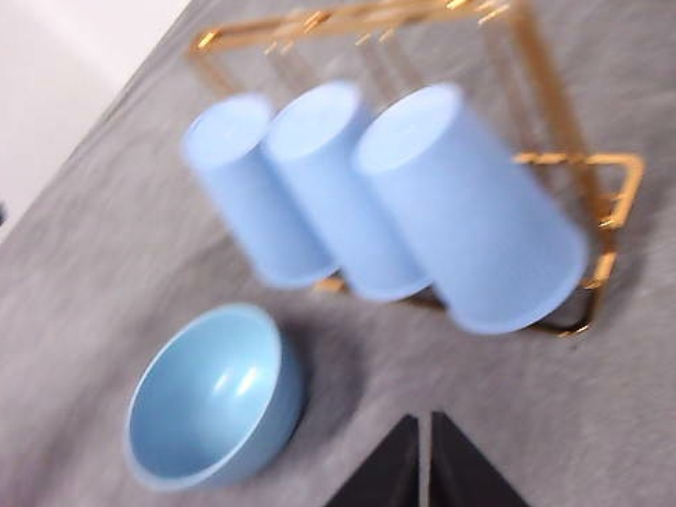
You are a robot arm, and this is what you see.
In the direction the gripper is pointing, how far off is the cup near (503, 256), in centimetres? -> 16.9 centimetres
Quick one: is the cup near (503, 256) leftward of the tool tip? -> no
